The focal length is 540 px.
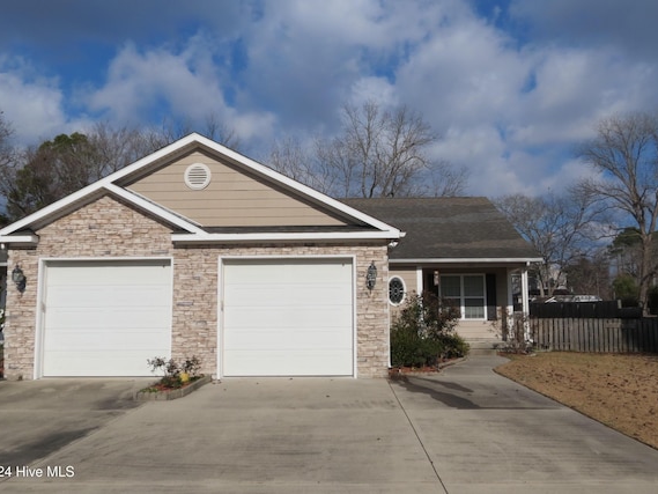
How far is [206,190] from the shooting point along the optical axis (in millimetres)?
12844

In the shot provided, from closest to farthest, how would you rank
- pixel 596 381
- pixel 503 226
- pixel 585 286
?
pixel 596 381, pixel 503 226, pixel 585 286

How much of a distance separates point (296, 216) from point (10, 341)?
21.1 feet

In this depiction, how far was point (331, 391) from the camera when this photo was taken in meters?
9.70

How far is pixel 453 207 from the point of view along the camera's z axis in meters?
20.6

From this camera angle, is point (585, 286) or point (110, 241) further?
point (585, 286)

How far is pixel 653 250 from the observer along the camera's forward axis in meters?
36.8

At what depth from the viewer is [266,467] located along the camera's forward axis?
5.66 metres

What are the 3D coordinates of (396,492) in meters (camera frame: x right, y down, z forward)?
(0.62, 2.25, 4.95)

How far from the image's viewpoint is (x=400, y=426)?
7.24 metres

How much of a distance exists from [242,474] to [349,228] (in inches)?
273

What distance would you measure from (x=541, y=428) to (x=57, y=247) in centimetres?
973

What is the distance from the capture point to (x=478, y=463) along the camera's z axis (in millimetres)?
5726

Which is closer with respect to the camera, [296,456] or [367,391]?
[296,456]

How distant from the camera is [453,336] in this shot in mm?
14691

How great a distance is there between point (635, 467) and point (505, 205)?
47.5 metres

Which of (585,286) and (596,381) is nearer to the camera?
(596,381)

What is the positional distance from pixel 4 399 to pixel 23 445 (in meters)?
3.33

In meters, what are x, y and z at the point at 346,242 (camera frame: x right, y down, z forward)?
(0.37, -0.10, 11.36)

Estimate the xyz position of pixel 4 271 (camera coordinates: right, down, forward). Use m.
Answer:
(-11.39, 0.85, 19.19)

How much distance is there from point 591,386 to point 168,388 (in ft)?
26.1

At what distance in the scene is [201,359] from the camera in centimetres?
1105

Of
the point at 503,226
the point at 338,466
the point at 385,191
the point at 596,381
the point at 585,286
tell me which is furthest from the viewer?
the point at 585,286
